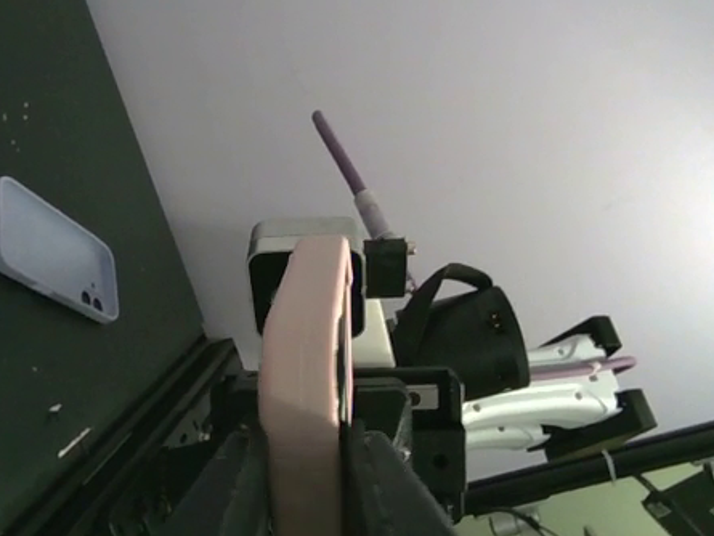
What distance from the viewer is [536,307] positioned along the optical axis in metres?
0.811

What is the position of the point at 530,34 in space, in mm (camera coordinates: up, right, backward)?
(272, 201, -742)

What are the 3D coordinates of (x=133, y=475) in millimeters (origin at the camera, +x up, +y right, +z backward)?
(-166, -178, -493)

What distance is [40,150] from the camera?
510 millimetres

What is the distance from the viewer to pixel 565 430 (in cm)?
53.0

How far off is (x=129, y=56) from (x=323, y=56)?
250 millimetres

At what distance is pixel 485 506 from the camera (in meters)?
0.831

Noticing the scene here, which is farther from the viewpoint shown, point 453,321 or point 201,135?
point 201,135

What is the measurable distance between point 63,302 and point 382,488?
18.18 inches

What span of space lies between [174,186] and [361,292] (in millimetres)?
629

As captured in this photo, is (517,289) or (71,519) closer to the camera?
(71,519)

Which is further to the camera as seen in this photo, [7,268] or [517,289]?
[517,289]

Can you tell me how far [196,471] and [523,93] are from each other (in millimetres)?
553

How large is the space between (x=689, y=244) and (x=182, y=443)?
62.1cm

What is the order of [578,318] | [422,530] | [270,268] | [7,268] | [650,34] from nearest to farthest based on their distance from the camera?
1. [422,530]
2. [270,268]
3. [7,268]
4. [650,34]
5. [578,318]

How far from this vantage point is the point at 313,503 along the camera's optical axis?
0.091 metres

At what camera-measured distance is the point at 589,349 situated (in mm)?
501

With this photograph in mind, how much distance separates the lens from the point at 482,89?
75.9cm

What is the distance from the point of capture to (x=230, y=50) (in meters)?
0.769

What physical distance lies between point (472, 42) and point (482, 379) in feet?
1.754

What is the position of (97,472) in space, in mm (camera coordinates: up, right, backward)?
(-154, -195, -462)

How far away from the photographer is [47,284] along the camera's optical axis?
44.8cm

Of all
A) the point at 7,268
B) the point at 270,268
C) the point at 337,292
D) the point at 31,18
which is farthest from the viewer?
the point at 31,18
